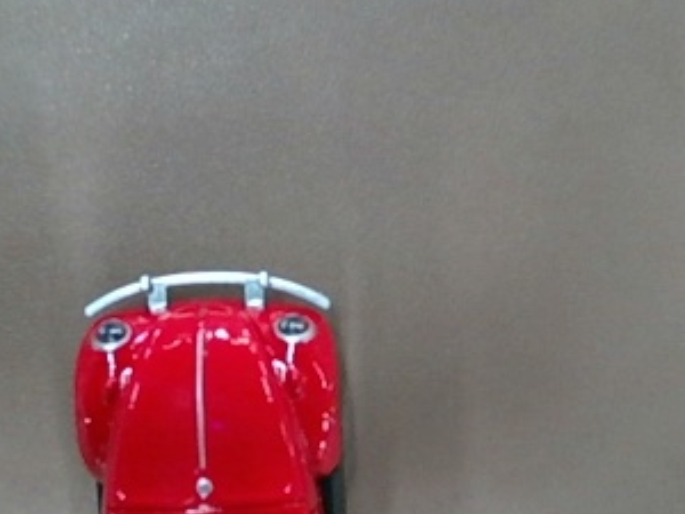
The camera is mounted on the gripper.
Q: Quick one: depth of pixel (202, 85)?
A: 0.162 m
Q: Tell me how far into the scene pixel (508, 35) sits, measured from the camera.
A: 0.165 m
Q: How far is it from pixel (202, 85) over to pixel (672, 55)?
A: 0.086 m
